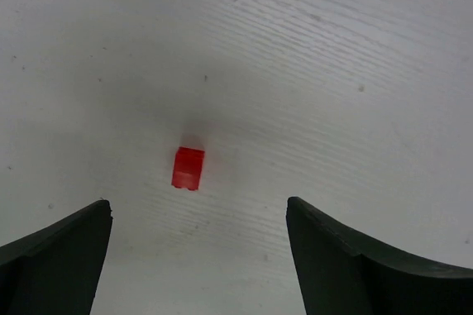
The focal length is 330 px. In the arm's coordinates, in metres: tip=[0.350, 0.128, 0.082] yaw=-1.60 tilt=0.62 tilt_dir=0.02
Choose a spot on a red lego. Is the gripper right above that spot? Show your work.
Red lego: pixel (188, 159)
Spot straight below the gripper: (204, 173)
Gap right in the picture ~ -0.008 m
Gap up in the picture ~ 0.012 m
Picture right, in the arm's axes = (cos(yaw), sin(yaw)) = (cos(-1.60), sin(-1.60)) = (-0.029, -1.000)
Picture up, in the arm's axes = (-sin(yaw), cos(yaw)) = (1.000, -0.029)
Move = gap right * picture right + gap up * picture up = -0.008 * (-0.029, -1.000) + 0.012 * (1.000, -0.029) = (0.012, 0.008) m
Target = tip + move = (0.350, 0.128) + (0.012, 0.008) = (0.362, 0.136) m
Length of the move = sqrt(0.012**2 + 0.008**2) = 0.014 m
Lined up (within 0.02 m)? 0.014 < 0.02, so yes
